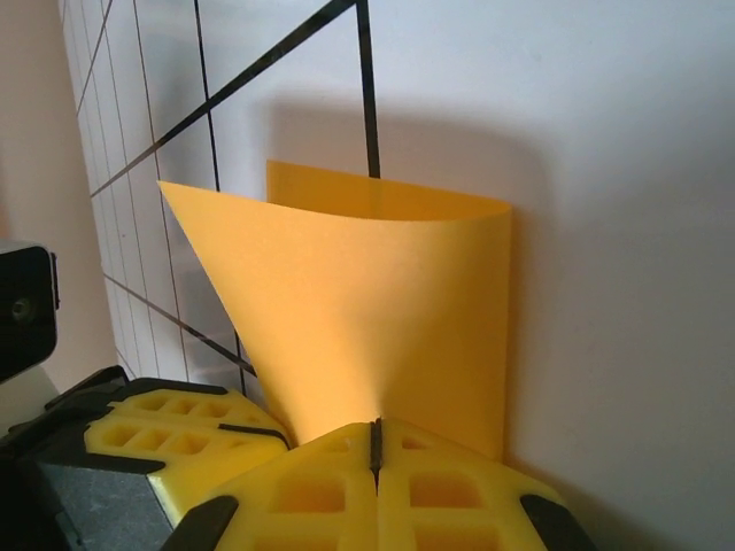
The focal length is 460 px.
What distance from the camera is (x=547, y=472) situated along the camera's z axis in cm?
7.0

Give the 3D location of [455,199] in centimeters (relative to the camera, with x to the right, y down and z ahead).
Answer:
(1.5, -1.4, 7.6)

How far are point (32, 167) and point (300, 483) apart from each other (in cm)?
67.4

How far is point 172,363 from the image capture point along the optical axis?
0.30 m

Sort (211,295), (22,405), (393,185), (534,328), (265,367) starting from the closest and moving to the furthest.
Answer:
(534,328) → (393,185) → (265,367) → (22,405) → (211,295)

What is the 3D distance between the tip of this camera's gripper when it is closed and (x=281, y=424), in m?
0.07

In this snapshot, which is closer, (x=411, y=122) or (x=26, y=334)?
(x=411, y=122)

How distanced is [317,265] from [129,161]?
284 mm

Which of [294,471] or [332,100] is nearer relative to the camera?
[294,471]

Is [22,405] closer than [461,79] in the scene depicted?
No

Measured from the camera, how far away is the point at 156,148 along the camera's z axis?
0.801 feet

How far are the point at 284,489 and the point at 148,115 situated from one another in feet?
0.80

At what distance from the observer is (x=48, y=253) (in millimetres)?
157

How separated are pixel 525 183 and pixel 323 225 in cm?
3.8

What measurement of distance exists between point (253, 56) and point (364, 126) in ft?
0.20

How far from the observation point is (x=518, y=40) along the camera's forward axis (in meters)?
0.06

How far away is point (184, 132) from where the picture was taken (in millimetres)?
198

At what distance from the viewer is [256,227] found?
4.09 inches

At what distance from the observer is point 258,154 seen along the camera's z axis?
13.8 centimetres

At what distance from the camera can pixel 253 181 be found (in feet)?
0.47

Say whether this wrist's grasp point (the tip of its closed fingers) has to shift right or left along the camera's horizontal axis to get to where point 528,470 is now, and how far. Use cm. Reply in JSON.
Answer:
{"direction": "right", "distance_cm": 2.4}

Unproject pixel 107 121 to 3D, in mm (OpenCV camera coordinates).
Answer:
(-214, -131, 369)

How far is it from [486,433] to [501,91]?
0.180 ft

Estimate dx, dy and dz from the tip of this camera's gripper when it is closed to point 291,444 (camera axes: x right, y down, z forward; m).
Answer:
(-0.027, 0.020, 0.057)

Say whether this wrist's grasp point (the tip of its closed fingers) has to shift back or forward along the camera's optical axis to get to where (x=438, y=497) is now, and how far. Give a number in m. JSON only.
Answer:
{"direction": "back", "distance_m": 0.021}

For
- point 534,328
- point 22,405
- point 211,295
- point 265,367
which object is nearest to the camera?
point 534,328

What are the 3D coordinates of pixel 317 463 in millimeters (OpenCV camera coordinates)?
(-8, 29, 73)
